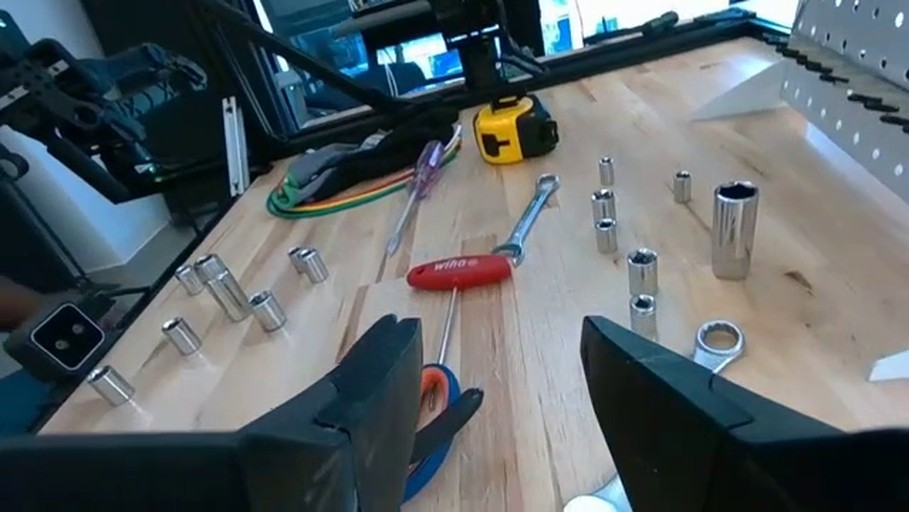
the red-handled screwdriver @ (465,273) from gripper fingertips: 221 mm
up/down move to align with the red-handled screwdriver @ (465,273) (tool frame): 71 mm down
